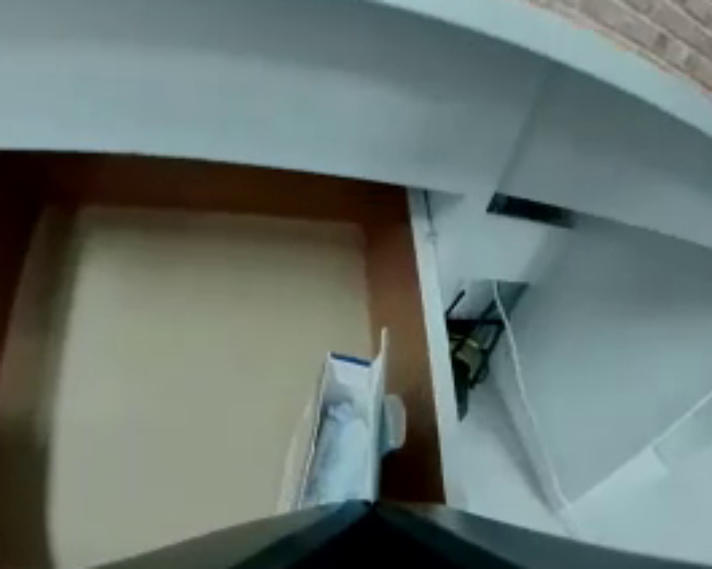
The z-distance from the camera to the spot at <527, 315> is 80.5cm.
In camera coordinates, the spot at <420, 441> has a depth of 21.9cm.
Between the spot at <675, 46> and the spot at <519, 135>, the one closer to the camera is the spot at <519, 135>.
